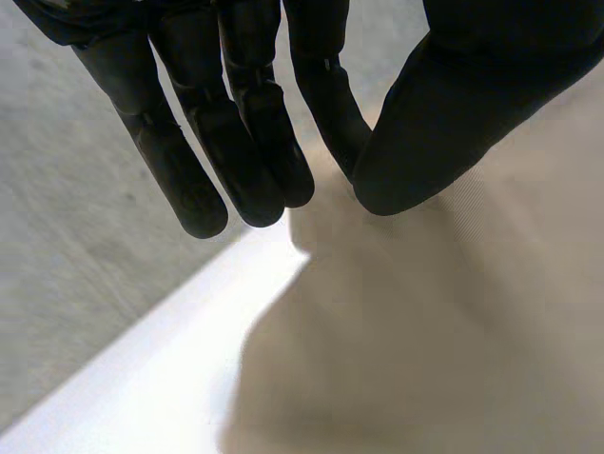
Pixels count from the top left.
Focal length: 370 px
1. what is distance of the spot at pixel (69, 63) to the camera
Roughly 51.4 centimeters.
2. What distance is the spot at pixel (48, 98) from the camera at?
Looks like 49.7 centimeters.
3. The spot at pixel (7, 244) is less than 20 centimeters from camera, true? Answer yes or no.
No.
4. I need to know if the spot at pixel (157, 309) is closer than 20 centimeters to the camera. Answer yes or no.
No.
5. How far is the spot at pixel (202, 294) from where the picture was taken?
Close to 52.2 centimeters.
6. I'd like the distance from the camera to the spot at pixel (31, 239).
47.8 centimeters.
7. How far does the camera sit from the spot at pixel (38, 172)?
Somewhere near 48.6 centimeters.
